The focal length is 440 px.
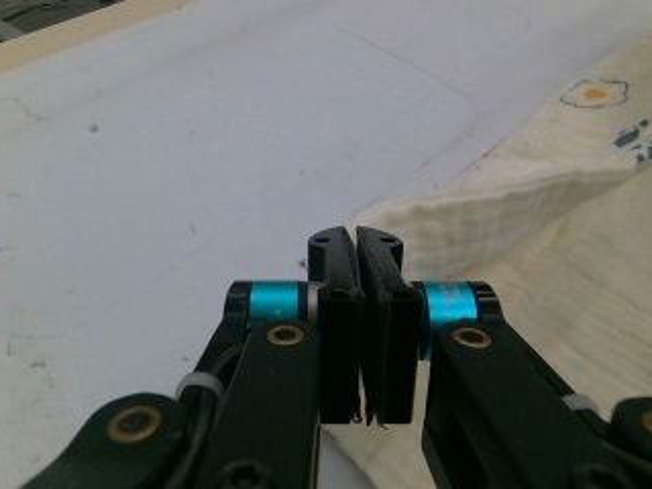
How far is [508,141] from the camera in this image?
255 mm

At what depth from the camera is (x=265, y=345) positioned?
6.9cm

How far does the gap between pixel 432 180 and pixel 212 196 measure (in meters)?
0.117

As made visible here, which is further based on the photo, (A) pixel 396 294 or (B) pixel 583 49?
(B) pixel 583 49

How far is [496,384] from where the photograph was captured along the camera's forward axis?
62 millimetres

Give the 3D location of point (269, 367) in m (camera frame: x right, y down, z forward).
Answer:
(-0.008, 0.018, 0.064)

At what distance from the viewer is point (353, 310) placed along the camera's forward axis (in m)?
0.080

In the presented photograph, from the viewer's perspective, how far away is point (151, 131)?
255 mm

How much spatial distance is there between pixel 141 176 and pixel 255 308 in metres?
0.179

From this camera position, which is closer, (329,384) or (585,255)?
(329,384)

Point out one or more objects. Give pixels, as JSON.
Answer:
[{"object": "printed egg motif", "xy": [595, 94]}]

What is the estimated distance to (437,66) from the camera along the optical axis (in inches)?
12.23

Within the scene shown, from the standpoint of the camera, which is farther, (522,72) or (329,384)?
(522,72)

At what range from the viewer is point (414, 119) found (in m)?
0.274

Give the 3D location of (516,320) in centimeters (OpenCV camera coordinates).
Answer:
(8.1, 3.3, 19.2)

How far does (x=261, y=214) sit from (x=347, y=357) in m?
0.149

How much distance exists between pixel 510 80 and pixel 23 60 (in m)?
0.335

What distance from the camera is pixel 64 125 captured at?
0.255 meters
